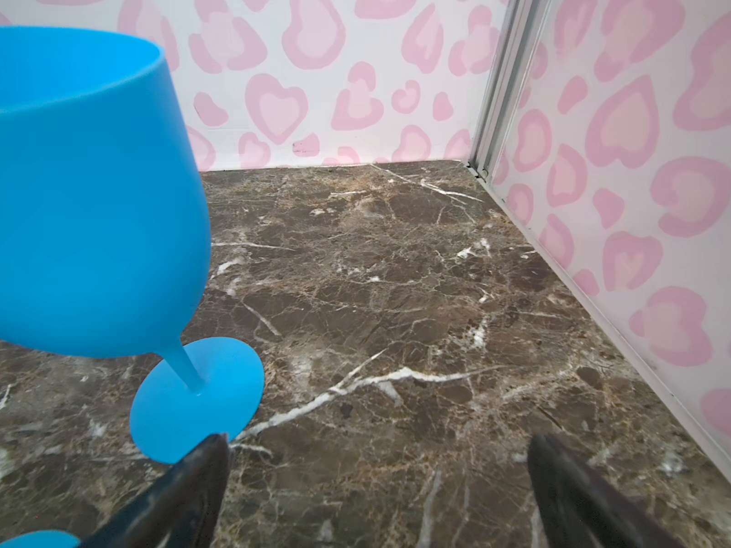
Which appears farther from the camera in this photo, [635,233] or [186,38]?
[186,38]

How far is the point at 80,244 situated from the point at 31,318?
0.026 metres

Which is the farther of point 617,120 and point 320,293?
point 617,120

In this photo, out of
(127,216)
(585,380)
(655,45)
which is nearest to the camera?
(127,216)

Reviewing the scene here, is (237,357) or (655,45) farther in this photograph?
(655,45)

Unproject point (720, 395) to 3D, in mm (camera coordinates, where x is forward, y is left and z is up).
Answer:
(228, -278, -89)

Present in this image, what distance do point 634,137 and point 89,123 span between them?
1.247 feet

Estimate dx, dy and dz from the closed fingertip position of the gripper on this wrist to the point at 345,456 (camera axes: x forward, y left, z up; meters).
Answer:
(0.078, 0.013, -0.045)

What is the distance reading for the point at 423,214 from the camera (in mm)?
339

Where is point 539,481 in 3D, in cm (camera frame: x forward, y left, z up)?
(8.6, -5.0, -5.6)

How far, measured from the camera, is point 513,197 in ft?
1.442

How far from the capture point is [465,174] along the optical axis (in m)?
0.406

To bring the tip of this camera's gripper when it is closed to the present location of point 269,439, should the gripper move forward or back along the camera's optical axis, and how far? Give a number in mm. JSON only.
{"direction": "forward", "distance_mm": 84}

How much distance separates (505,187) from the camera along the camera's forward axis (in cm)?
45.4

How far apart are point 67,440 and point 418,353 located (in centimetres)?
21.0

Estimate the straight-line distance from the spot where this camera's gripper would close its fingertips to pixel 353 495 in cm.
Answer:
8.8

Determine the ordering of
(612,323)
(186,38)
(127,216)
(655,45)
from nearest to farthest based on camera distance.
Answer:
(127,216), (655,45), (612,323), (186,38)

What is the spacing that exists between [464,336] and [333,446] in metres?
0.118

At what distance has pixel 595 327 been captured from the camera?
23.9 centimetres

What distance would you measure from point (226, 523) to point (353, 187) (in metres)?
0.309

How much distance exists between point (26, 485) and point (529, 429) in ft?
0.897

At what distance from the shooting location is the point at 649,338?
0.900 ft

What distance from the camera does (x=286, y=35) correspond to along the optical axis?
0.345 meters

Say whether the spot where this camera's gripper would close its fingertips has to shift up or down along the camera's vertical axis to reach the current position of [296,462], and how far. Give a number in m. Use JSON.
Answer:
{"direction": "down", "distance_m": 0.047}

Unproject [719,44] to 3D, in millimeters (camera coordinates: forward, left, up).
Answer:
(212, -256, 156)

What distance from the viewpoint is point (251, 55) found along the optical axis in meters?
0.352

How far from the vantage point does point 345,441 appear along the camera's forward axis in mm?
178
